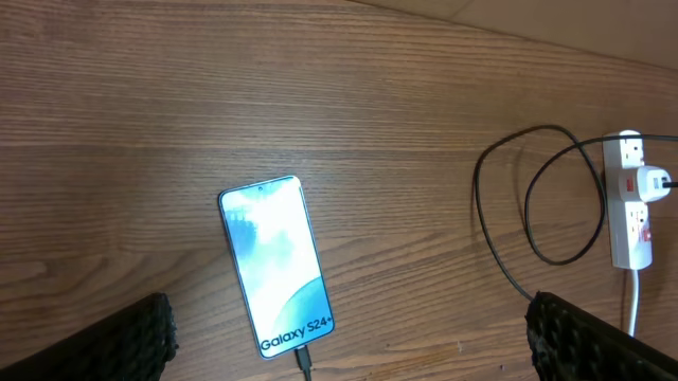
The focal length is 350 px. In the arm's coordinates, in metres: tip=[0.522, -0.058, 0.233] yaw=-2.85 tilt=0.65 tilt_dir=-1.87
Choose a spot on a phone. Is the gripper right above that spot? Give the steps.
Phone: pixel (265, 213)
Going straight down, the gripper lands at: (236, 245)
Offset right in the image ~ 0.024 m
Offset up in the image ~ 0.028 m
Image right, in the arm's axes = (cos(yaw), sin(yaw)) = (cos(-2.85), sin(-2.85)) = (-0.958, -0.287)
Image up, in the arm's axes = (-sin(yaw), cos(yaw)) = (0.287, -0.958)
Move = offset right * image right + offset up * image up = 0.024 * (-0.958, -0.287) + 0.028 * (0.287, -0.958) = (-0.015, -0.034) m
Goal = tip + move = (0.522, -0.058) + (-0.015, -0.034) = (0.507, -0.092) m
Distance to move = sqrt((-0.015)**2 + (-0.034)**2) = 0.037 m
Lined up (within 0.02 m)? 0.037 >= 0.02, so no
